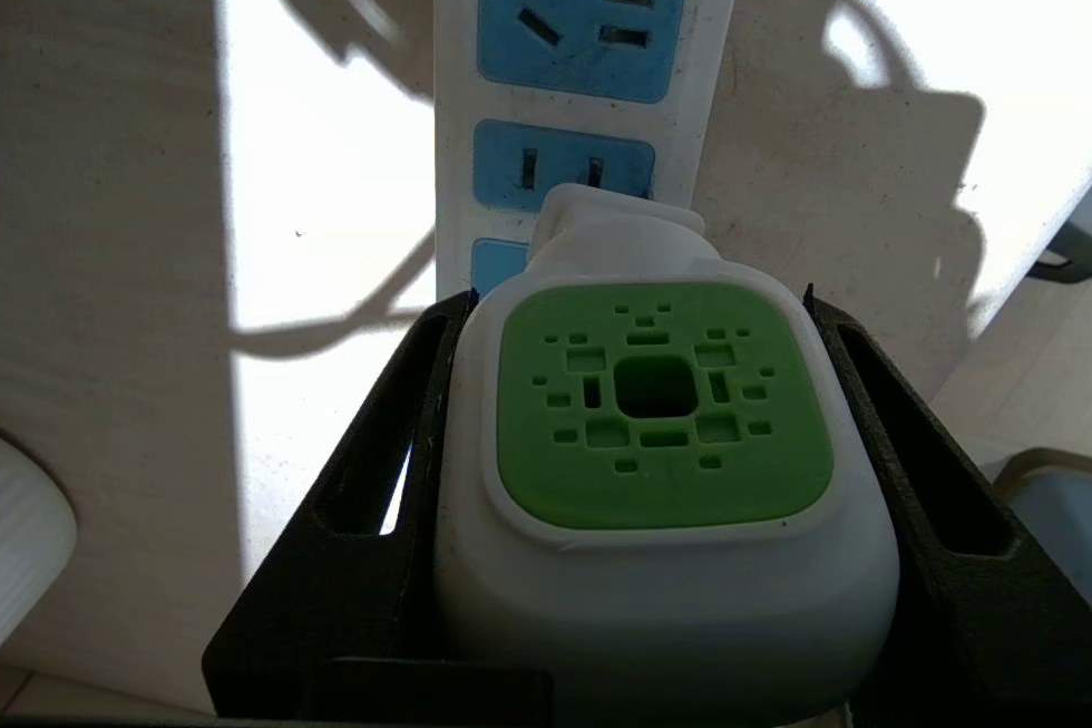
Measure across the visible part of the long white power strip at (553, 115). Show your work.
True size ≈ 5.5 cm
Edge pixels: (436, 115), (709, 115)
Size in the image = 709 - 436 = 273 px
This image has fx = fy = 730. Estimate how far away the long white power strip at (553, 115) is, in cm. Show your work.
Distance = focal length · true size / size in the image = 730 · 5.5 / 273 = 14.7 cm
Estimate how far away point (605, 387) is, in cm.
8.2
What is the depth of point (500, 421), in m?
0.079
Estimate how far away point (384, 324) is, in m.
0.221
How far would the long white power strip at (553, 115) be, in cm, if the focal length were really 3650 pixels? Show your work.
Distance = focal length · true size / size in the image = 3650 · 5.5 / 273 = 73.5 cm
